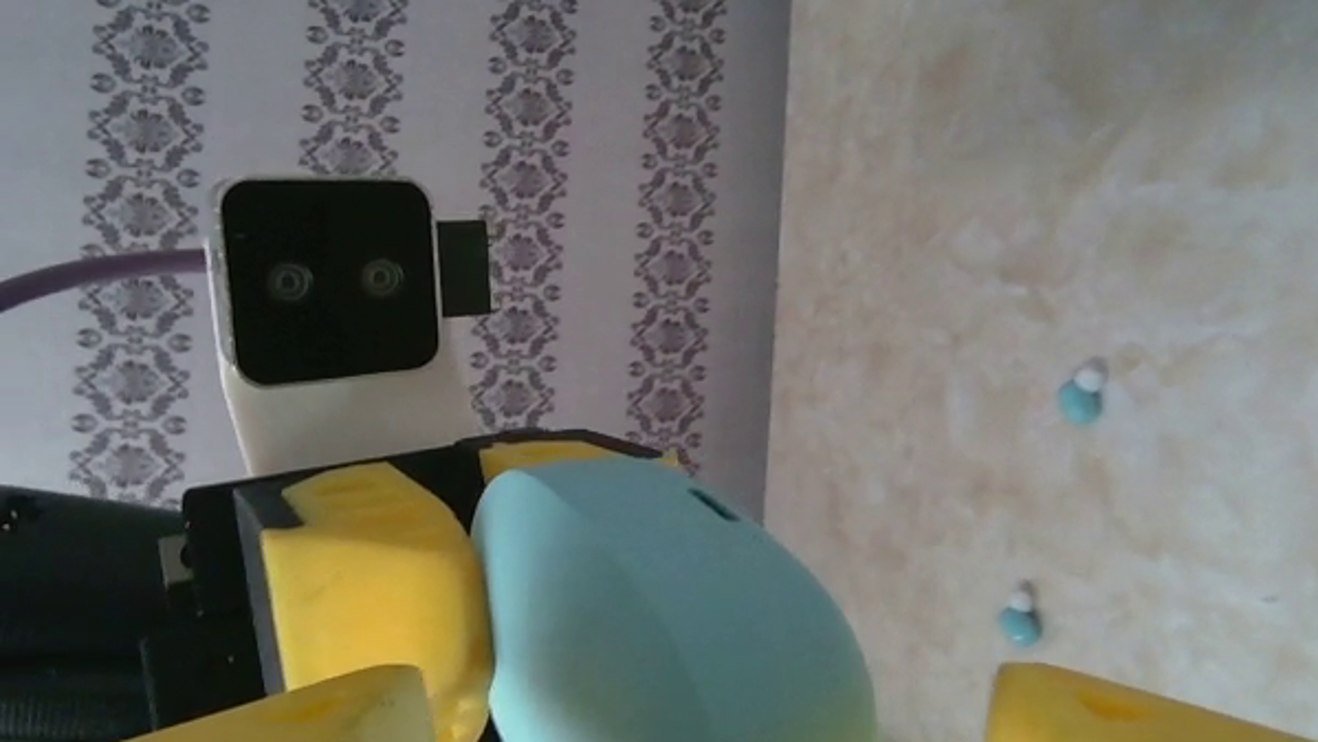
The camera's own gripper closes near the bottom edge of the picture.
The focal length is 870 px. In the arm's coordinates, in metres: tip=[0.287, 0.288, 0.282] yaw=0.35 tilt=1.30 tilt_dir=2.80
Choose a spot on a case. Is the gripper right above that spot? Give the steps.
Case: pixel (663, 679)
Spot straight below the gripper: (710, 706)
Error right in the picture ≈ 0.011 m (as if seen from straight overhead; perspective puts the point's pixel left of the landing spot)
Error up in the picture ≈ 0.004 m
Picture right, in the arm's axes = (cos(yaw), sin(yaw)) = (cos(0.35), sin(0.35)) = (0.939, 0.343)
Picture up, in the arm's axes = (-sin(yaw), cos(yaw)) = (-0.343, 0.939)
Move = error right × picture right + error up × picture up = 0.011 × (0.939, 0.343) + 0.004 × (-0.343, 0.939) = (0.009, 0.008) m
Goal = tip + move = (0.287, 0.288) + (0.009, 0.008) = (0.296, 0.296) m
Distance to move = √(0.009² + 0.008²) = 0.012 m
Lined up (within 0.02 m)? 0.012 < 0.02, so yes
